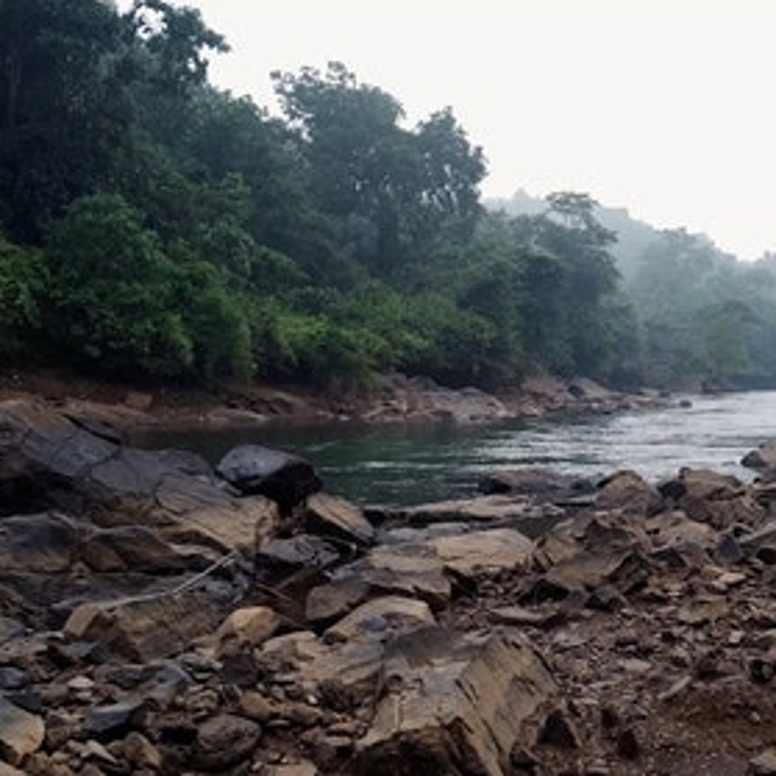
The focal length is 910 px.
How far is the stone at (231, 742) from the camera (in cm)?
421.9
